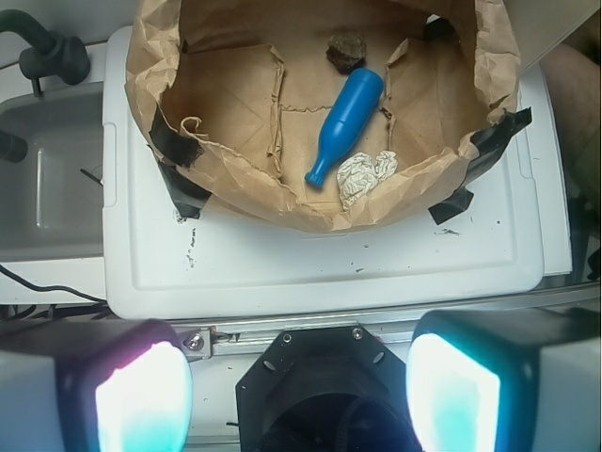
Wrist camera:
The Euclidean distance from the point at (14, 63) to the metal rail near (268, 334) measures 17 inches.
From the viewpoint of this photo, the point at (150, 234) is 12 inches away.
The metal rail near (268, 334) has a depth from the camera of 11 inches.
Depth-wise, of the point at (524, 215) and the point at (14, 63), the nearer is the point at (524, 215).
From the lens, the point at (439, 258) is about 11 inches away.
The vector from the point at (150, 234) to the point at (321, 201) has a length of 6 inches.
